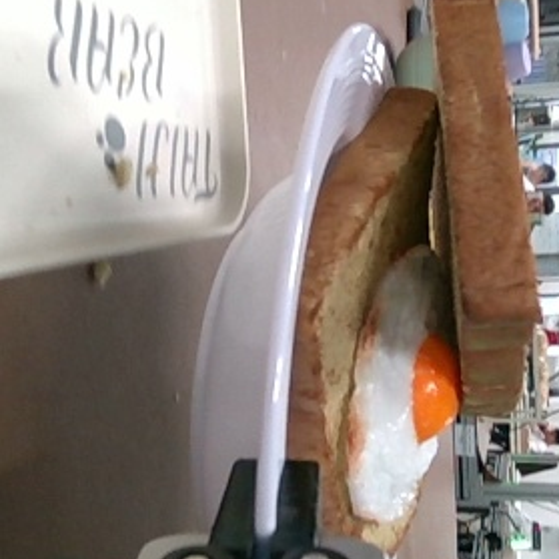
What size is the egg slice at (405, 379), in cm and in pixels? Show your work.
Real size ≈ 7.2 cm
Edges: (397, 516), (413, 248)
Size in the image = √((413 − 397)² + (516 − 248)²) = 268 px
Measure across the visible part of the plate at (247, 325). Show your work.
Real size ≈ 11.7 cm
Edges: (216, 511), (341, 34)
Size in the image = √((341 − 216)² + (511 − 34)²) = 493 px
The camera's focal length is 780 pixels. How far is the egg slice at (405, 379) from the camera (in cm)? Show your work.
Distance from the camera = focal length × real size / size in the image = 780 × 7.2 / 268 = 21.0 cm
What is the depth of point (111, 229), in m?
0.268
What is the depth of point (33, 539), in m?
0.219
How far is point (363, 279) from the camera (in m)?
0.194
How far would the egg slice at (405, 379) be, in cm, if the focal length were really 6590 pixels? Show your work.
Distance from the camera = focal length × real size / size in the image = 6590 × 7.2 / 268 = 177.0 cm
